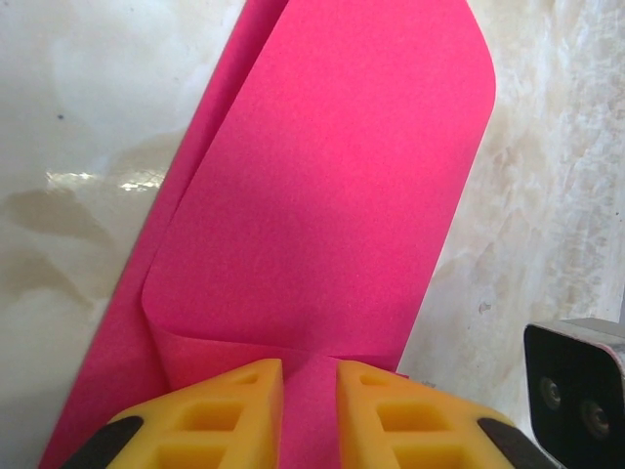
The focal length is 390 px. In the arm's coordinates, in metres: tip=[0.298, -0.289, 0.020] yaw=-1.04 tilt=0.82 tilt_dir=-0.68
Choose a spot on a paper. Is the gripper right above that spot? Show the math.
Paper: pixel (322, 195)
Spot straight below the gripper: (289, 367)
Gap right in the image ≈ 0.011 m
Gap up in the image ≈ 0.043 m
Image right, in the arm's axes = (cos(yaw), sin(yaw)) = (cos(-1.04), sin(-1.04)) = (0.506, -0.862)
Image up, in the arm's axes = (-sin(yaw), cos(yaw)) = (0.862, 0.506)
Move = gap right * image right + gap up * image up = 0.011 * (0.506, -0.862) + 0.043 * (0.862, 0.506) = (0.043, 0.012) m
Target = tip + move = (0.298, -0.289) + (0.043, 0.012) = (0.341, -0.277) m
Distance to move = sqrt(0.043^2 + 0.012^2) = 0.045 m
Lined up (within 0.02 m)? 0.045 >= 0.02, so no
